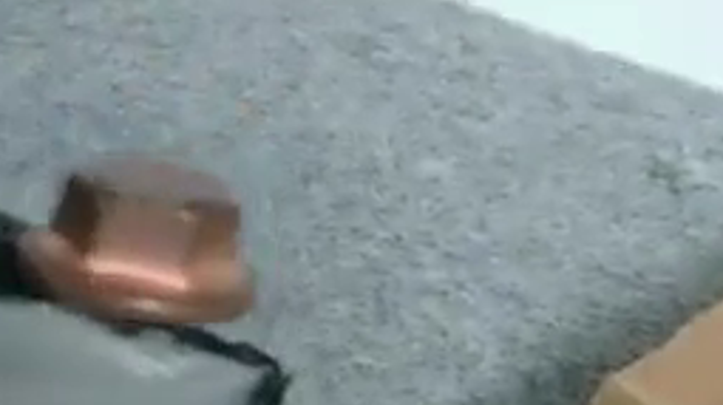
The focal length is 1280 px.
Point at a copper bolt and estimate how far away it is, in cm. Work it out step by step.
Location: (143, 239)
Endpoints: (21, 240), (239, 240)
Apparent span = 239 − 21 = 218 px
Real span ≈ 2.0 cm
Depth = focal length × real span / apparent span = 1280 × 2.0 / 218 = 11.7 cm
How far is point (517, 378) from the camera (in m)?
0.32
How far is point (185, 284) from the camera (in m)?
0.12
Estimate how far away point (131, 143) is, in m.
0.39
